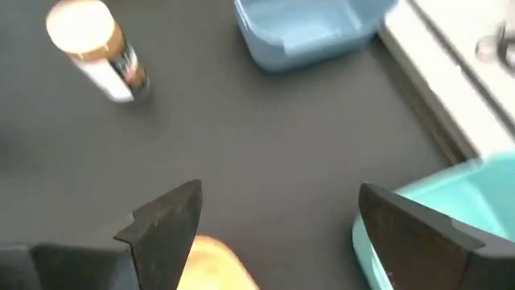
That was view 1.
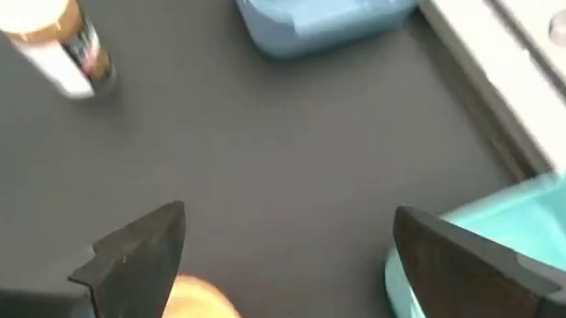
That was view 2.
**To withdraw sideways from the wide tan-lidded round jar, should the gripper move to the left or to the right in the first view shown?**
right

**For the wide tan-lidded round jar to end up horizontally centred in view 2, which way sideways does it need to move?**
right

